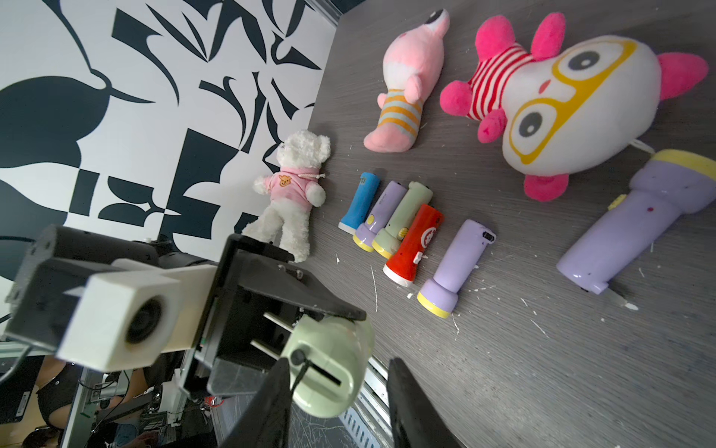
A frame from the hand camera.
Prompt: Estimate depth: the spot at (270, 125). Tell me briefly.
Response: 75.6 centimeters, roughly.

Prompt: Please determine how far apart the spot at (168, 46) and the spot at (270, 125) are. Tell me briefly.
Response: It's about 27.5 centimeters.

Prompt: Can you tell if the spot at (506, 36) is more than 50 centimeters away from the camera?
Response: no

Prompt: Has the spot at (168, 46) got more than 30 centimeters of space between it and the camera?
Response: yes

